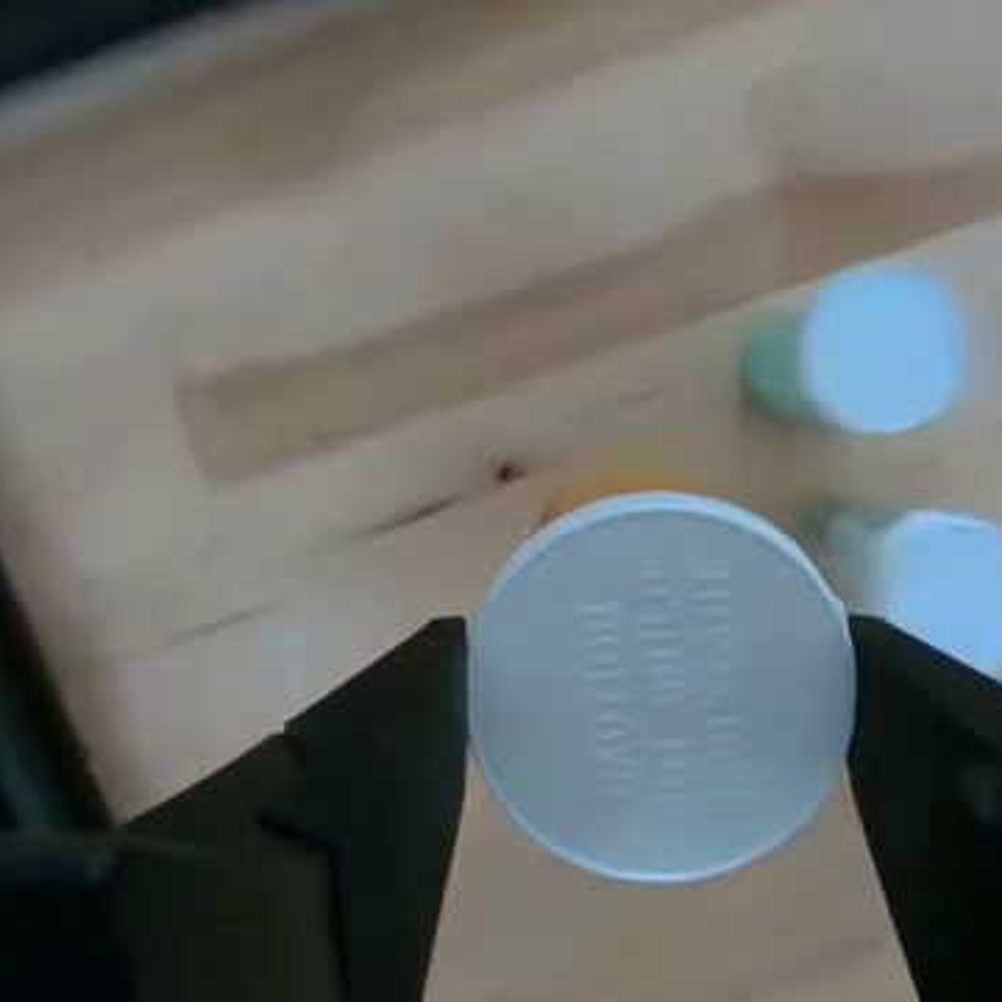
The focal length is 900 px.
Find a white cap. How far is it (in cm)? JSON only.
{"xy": [663, 669], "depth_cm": 9.7}
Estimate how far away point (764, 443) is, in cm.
19.9
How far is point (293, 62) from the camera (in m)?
0.188
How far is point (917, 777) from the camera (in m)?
0.085
